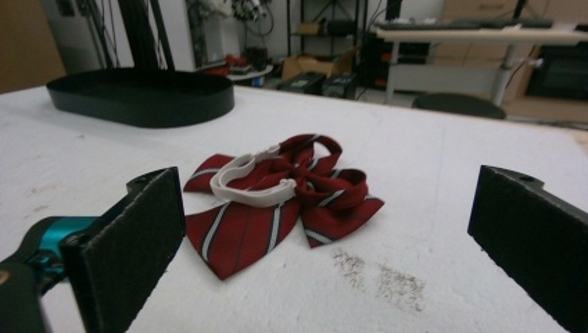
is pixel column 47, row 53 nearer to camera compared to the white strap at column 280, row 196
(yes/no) No.
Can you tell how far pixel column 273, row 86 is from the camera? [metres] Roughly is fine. 3.16 m.
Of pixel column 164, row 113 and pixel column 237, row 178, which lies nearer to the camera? Pixel column 237, row 178.
